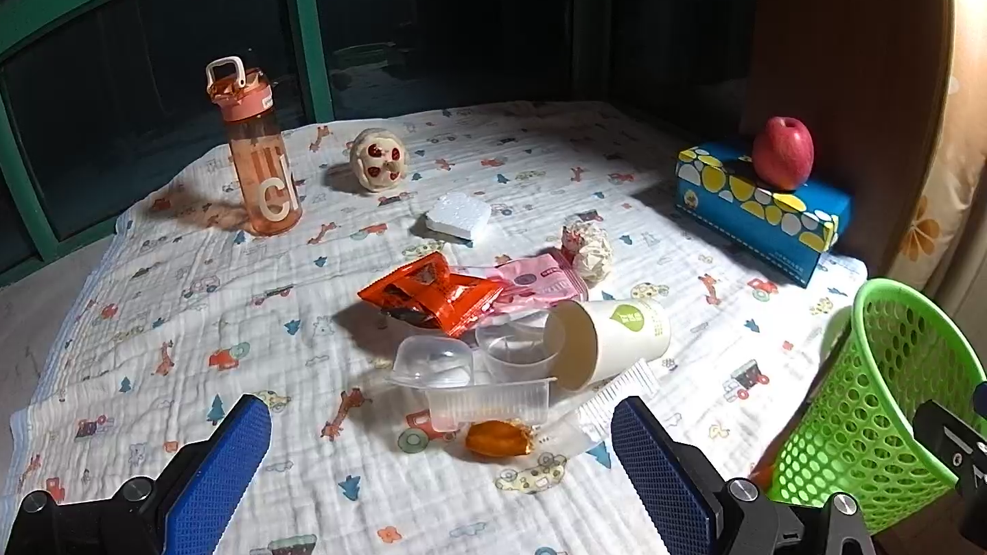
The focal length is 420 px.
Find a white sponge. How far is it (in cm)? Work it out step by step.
Pixel: (458, 215)
Edges: (433, 207), (486, 224)
Span in pixels = sqrt((486 - 433)^2 + (224 - 207)^2) = 56 px
True span ≈ 6.4 cm
Distance = focal length * true span / span in pixels = 420 * 6.4 / 56 = 48.0 cm
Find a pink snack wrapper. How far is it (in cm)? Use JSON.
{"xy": [539, 280], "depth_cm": 37.0}
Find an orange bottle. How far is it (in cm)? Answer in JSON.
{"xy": [245, 98], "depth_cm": 41.0}
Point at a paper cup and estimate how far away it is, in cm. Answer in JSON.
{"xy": [600, 339], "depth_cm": 25.9}
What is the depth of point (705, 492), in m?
0.063
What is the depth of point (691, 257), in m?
0.420
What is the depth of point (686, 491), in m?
0.067
